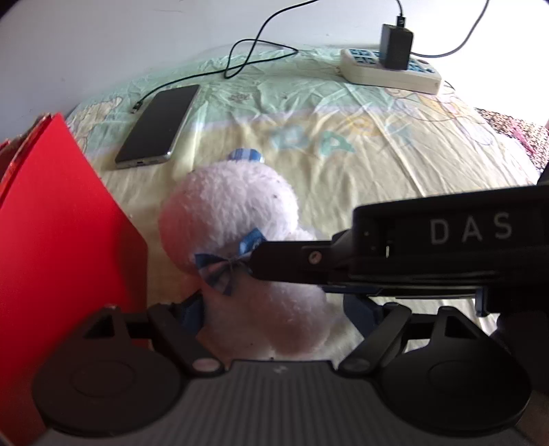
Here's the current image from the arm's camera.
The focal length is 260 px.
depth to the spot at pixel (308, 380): 54 millimeters.
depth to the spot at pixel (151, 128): 259 millimeters.
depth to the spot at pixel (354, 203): 200 millimeters.
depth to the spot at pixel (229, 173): 126 millimeters.
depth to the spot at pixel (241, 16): 347 millimeters.
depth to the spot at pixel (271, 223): 124 millimeters.
